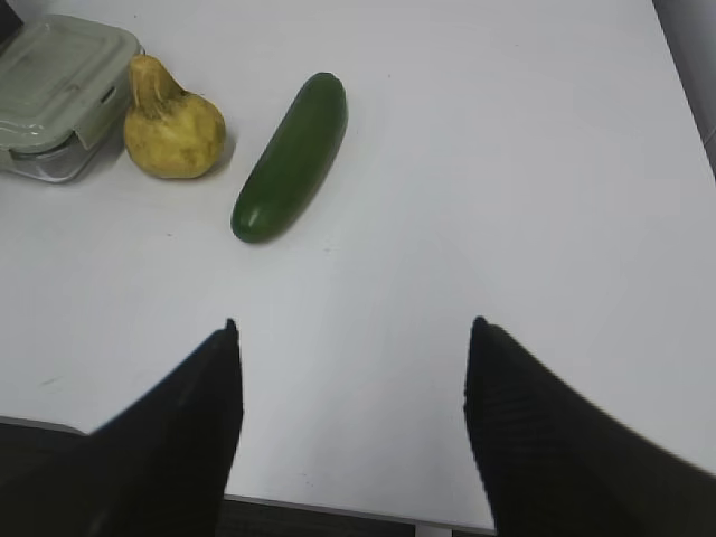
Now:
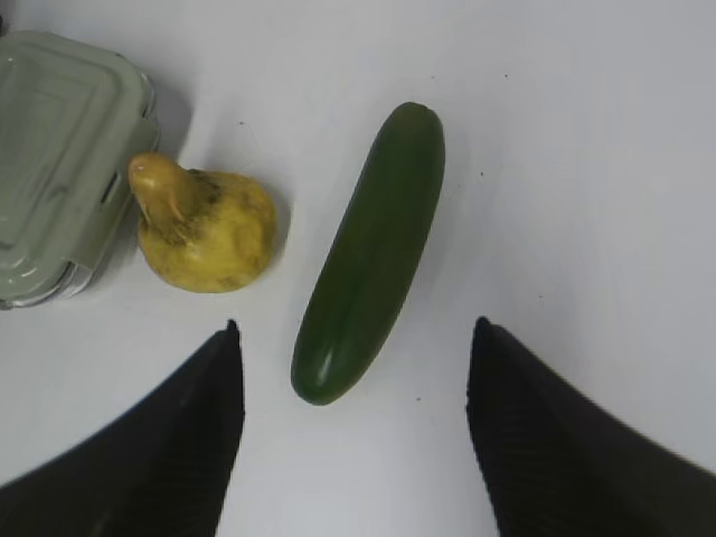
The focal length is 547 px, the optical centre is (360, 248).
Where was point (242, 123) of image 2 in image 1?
[203, 95]
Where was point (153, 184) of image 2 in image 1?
[145, 68]
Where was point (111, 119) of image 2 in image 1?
[114, 56]
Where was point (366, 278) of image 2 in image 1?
[288, 154]
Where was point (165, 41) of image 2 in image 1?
[150, 50]
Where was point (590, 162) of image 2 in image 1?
[445, 120]
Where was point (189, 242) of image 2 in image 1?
[164, 117]
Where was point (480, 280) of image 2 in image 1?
[372, 182]
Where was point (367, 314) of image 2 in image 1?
[288, 176]
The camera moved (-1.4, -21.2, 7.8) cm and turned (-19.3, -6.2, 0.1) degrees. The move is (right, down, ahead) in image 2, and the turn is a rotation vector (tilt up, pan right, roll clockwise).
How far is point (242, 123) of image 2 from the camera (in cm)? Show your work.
Match in image 1: (203, 95)
Lens distortion: small
With the camera's turn undone = (203, 95) rotated by (19.3, 6.2, -0.1) degrees = (244, -126)
Disparity in y = -126 - 123 = -249 px
Pixels from centre = -126 - 248 = -374 px
Depth = (focal length * move down - pixels from centre * move ahead) / disparity = (547 * (-21.2) - (-374) * 7.8) / (-249) = (-11596.4 - (-2917.2)) / (-249) = -8679.2 / (-249) = 34.9 cm
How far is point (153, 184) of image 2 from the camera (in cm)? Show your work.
Match in image 1: (145, 68)
Lens distortion: small
With the camera's turn undone = (145, 68) rotated by (19.3, 6.2, -0.1) degrees = (177, -158)
Disparity in y = -158 - 184 = -342 px
Pixels from centre = -158 - 248 = -406 px
Depth = (focal length * move down - pixels from centre * move ahead) / disparity = (547 * (-21.2) - (-406) * 7.8) / (-342) = (-11596.4 - (-3166.8)) / (-342) = -8429.6 / (-342) = 24.6 cm
